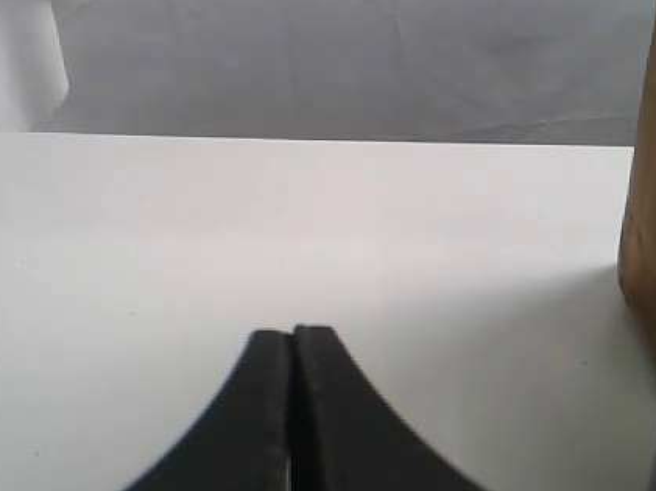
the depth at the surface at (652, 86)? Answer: 39.7 cm
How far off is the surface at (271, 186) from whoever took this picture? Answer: 60.1 cm
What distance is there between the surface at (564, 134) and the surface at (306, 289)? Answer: 60.6 cm
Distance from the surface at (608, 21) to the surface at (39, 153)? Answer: 64.3 cm
